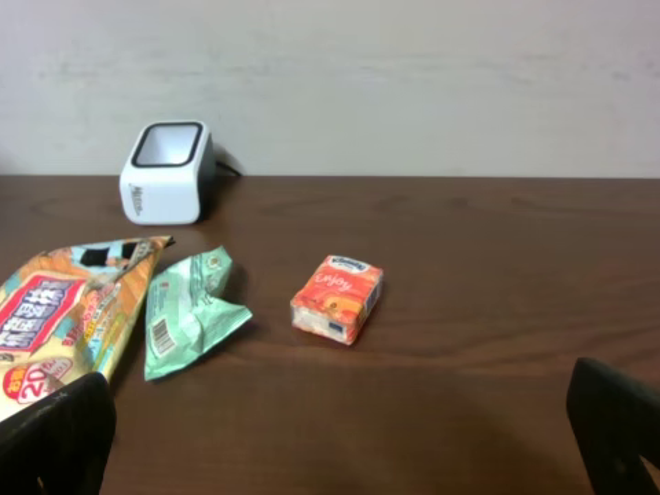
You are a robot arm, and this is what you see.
Prompt: Report the depth value at the surface at <446, 22>. [mm] Format: JSON
Response: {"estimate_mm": 501}

Prompt: Report the depth value at the surface at <272, 139>. [mm] Format: JSON
Response: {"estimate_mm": 595}

Prompt: Report the depth value at the surface at <479, 212>. [mm] Format: JSON
Response: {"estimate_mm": 506}

Prompt: Report the depth value at the surface at <8, 208>. [mm] Format: JSON
Response: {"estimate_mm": 562}

